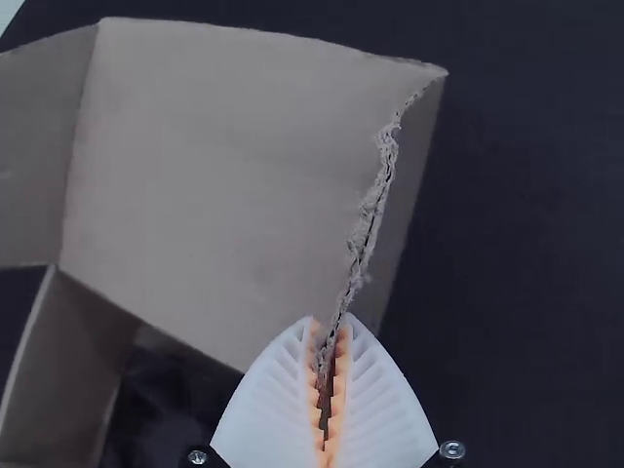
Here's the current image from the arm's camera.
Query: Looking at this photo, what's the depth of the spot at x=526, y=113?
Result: roughly 11.6 in
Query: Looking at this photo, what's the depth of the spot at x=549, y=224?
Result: roughly 10.6 in
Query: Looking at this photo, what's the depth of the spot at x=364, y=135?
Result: roughly 7.0 in
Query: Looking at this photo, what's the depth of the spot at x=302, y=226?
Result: roughly 7.3 in
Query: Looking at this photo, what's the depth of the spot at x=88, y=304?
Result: roughly 10.6 in
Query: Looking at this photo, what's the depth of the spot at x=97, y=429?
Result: roughly 11.9 in
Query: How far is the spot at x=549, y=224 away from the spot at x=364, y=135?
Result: roughly 5.8 in
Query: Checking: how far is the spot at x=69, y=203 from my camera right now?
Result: roughly 9.1 in
